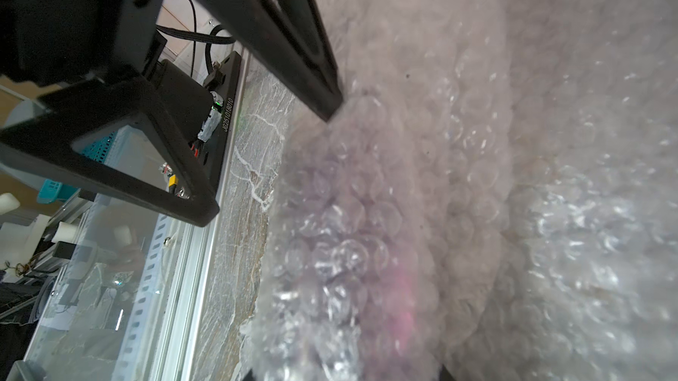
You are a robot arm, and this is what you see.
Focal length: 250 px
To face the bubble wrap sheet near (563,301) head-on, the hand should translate 0.071 m right and 0.028 m up.
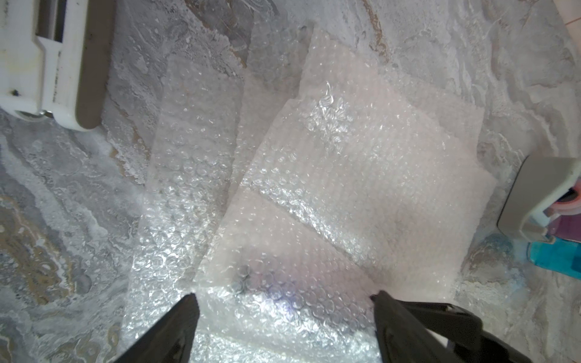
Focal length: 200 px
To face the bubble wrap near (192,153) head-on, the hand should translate 0.075 m left and 0.036 m up.
